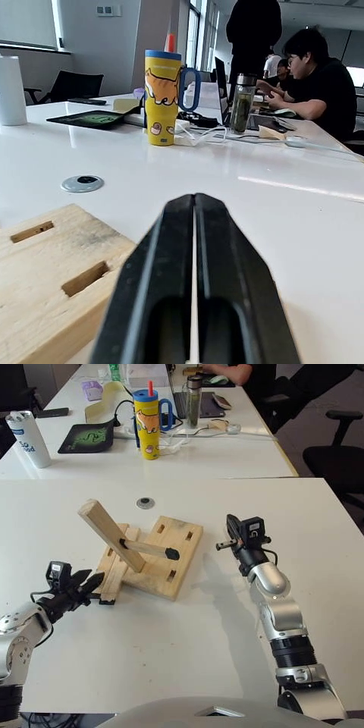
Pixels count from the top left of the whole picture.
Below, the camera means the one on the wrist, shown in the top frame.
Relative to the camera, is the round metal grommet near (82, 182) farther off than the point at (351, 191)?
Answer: No
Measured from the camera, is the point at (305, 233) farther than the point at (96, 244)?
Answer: Yes
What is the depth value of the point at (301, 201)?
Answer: Approximately 362 millimetres
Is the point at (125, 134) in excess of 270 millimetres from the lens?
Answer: Yes
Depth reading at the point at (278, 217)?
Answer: Approximately 313 millimetres
